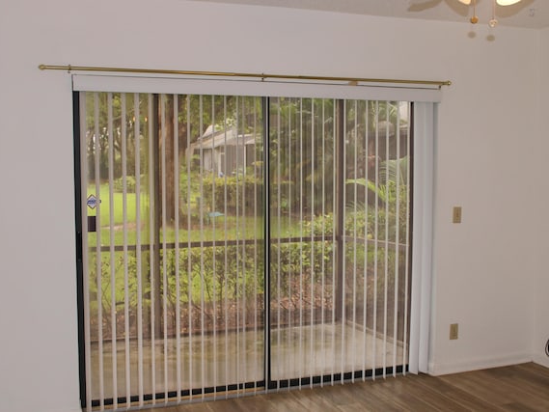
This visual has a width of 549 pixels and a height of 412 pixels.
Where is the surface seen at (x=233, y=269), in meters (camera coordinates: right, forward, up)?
(-0.25, 3.79, -0.39)

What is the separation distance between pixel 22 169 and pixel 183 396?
1.63m

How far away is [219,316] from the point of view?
149 inches

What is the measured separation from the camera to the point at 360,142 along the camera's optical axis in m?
4.01

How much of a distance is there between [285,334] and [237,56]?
5.77 feet

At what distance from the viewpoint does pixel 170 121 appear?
142 inches

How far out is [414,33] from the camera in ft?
13.3

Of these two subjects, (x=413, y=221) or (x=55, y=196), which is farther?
(x=413, y=221)

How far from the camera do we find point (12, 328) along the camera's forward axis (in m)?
3.37

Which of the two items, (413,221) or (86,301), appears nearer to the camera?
(86,301)

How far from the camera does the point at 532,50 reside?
14.5 feet

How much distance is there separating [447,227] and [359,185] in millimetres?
742

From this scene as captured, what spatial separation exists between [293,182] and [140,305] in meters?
1.19

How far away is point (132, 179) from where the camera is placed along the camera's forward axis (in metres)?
3.55

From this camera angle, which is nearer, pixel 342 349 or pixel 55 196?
pixel 55 196

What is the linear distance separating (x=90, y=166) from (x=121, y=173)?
172 mm

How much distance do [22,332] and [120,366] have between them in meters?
0.58

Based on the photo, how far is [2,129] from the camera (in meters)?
3.29

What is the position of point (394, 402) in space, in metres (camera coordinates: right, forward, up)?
(0.74, 3.76, -1.21)

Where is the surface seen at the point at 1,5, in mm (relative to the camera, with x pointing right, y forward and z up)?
(-1436, 3259, 1056)

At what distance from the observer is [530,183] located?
14.8 ft
